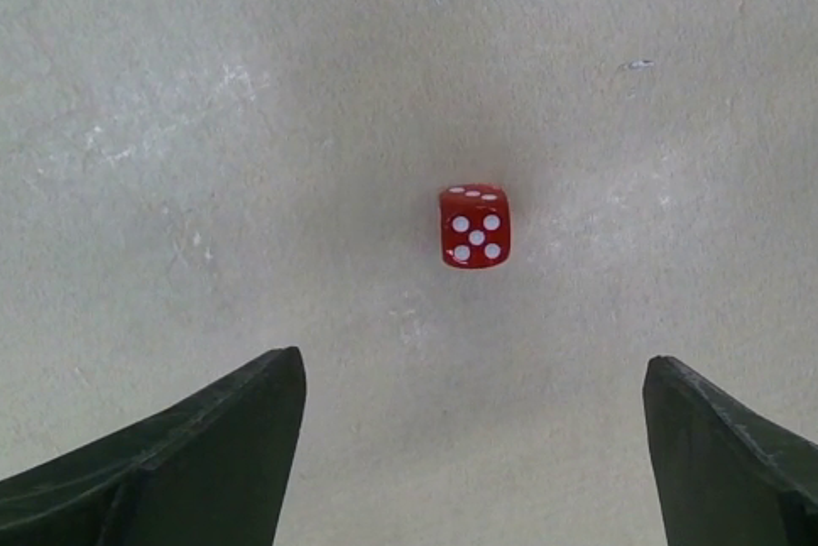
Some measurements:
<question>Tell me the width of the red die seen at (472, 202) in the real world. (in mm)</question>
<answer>around 17mm</answer>
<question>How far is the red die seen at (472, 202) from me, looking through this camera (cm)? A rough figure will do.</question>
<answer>around 18cm</answer>
